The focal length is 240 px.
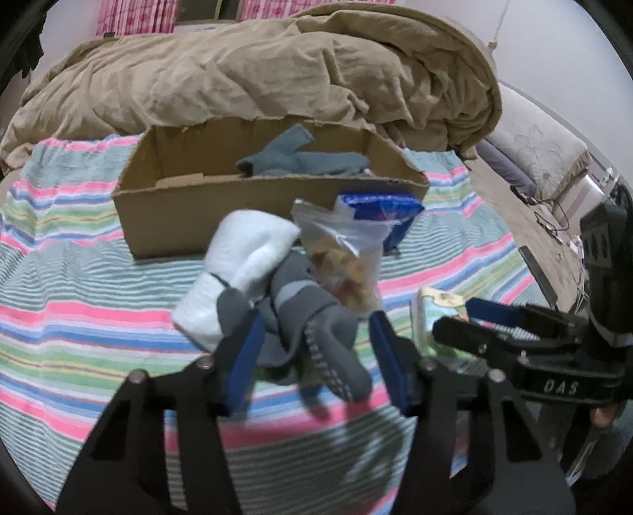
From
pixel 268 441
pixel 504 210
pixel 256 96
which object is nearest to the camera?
pixel 268 441

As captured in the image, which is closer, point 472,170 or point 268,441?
point 268,441

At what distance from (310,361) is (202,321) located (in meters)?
0.066

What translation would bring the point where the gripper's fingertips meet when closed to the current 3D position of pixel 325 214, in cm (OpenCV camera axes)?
(0.7, -6.1, 2.1)

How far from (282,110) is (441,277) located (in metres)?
0.313

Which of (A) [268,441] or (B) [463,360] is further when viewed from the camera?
(B) [463,360]

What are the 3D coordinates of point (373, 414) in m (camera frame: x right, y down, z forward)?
(0.036, 0.096, 0.122)

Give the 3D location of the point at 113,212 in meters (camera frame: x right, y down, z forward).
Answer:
(-0.218, -0.048, 0.192)

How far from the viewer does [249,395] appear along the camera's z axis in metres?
0.114

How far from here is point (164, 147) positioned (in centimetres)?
19.5

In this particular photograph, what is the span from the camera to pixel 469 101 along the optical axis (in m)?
0.360

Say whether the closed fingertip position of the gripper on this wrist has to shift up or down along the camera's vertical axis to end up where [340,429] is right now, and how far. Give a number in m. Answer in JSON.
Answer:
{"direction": "down", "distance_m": 0.063}

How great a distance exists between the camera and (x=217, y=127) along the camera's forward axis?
20.7cm

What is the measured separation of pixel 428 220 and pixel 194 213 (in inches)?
10.63

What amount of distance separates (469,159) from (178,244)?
84.7cm

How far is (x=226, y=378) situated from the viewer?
0.229ft

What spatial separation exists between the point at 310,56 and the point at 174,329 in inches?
15.88

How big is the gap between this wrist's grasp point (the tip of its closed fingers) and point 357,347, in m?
0.045

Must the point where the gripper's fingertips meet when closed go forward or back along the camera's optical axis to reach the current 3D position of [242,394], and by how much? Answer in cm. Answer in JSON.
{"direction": "back", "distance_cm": 5.3}

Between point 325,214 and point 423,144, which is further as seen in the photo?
point 423,144

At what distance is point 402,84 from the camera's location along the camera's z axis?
1.133ft

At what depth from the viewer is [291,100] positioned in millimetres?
310

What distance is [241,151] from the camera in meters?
0.235

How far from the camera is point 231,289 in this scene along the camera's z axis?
11.5cm

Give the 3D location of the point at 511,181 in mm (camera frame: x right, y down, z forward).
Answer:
(909, -347, 805)

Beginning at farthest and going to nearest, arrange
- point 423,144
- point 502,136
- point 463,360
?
point 502,136 → point 423,144 → point 463,360

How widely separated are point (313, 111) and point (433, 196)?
0.791ft
